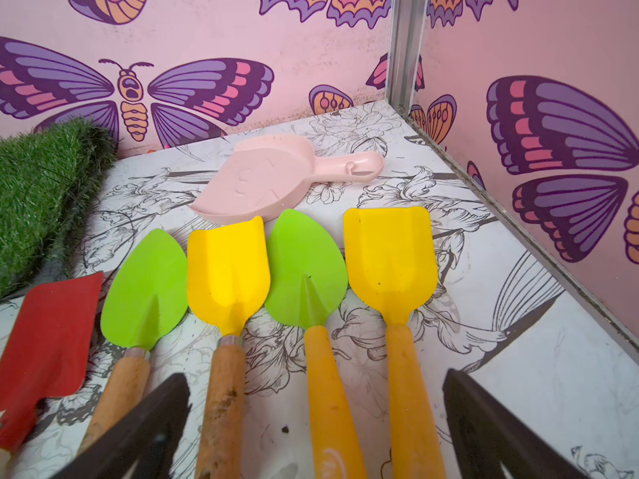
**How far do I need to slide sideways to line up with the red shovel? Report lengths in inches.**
8 inches to the left

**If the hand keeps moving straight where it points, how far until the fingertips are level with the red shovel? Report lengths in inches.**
3 inches

